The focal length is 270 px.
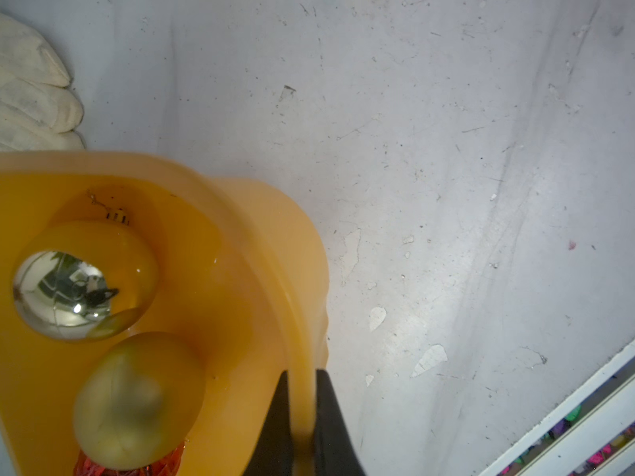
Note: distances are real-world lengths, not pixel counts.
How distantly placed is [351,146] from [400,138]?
33mm

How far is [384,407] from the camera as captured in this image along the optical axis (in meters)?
0.205

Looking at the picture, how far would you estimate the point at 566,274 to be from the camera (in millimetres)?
176

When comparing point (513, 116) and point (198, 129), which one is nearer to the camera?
point (513, 116)

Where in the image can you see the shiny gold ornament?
(68, 294)

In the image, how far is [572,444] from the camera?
0.626ft

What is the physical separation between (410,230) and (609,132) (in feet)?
0.403

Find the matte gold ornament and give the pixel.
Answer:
(139,401)

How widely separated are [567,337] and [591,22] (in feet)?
0.583

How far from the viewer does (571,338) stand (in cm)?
18.0

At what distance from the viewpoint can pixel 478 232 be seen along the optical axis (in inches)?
7.10

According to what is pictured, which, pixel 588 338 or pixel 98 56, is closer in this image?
pixel 588 338

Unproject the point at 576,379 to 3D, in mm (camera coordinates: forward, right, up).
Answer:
(183, 170, -87)

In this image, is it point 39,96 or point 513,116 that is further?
point 39,96

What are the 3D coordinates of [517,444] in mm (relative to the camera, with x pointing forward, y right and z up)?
(195, 140, -136)

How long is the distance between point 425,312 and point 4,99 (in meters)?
0.368

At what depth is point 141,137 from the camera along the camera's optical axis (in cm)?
20.5

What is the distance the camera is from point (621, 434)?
186mm

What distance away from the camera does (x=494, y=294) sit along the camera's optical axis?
18.3 centimetres
